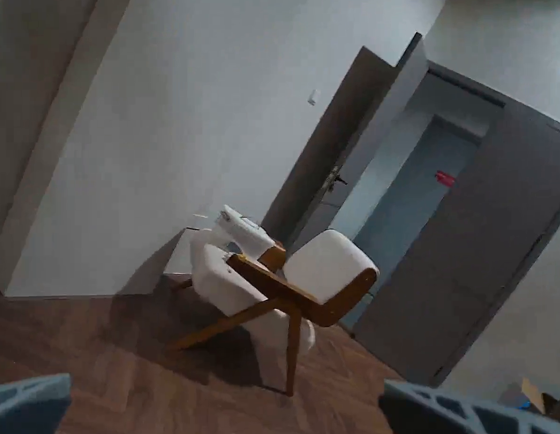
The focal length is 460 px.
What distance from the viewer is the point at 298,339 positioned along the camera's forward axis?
2.110 metres

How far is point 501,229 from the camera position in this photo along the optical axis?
127.35 inches

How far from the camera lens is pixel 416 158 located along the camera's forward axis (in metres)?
5.582

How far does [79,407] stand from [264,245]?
4.054 ft

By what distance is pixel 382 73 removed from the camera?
137.57 inches

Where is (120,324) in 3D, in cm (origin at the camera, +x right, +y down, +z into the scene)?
(-68.9, 46.8, 191.7)

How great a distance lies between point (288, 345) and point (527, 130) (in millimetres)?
2357

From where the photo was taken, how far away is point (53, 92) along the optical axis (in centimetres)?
161.0

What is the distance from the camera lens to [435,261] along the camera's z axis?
3413mm

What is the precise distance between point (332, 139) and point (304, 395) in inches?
74.54

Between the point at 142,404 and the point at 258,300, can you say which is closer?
the point at 142,404

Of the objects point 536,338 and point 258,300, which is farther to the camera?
point 536,338

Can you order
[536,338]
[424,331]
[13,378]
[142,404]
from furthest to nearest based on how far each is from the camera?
[424,331]
[536,338]
[142,404]
[13,378]

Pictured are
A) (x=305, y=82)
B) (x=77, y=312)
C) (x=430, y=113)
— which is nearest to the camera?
(x=77, y=312)

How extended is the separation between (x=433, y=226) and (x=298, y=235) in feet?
3.302

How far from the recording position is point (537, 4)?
3.315 metres

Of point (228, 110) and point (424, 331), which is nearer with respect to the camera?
point (228, 110)

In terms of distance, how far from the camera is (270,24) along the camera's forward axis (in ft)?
6.652

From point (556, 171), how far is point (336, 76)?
162.1 cm

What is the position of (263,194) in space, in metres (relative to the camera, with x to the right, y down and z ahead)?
(-0.099, -0.157, 3.126)

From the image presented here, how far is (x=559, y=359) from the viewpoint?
9.802 ft

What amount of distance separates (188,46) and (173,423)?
1.407 m

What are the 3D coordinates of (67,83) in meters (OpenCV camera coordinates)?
(-0.755, -0.493, 1.584)
